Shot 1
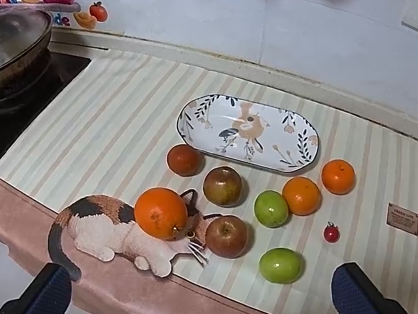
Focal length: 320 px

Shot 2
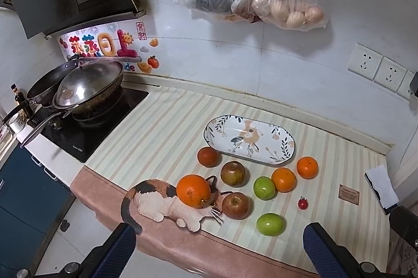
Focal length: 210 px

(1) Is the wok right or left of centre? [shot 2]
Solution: left
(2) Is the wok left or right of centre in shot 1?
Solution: left
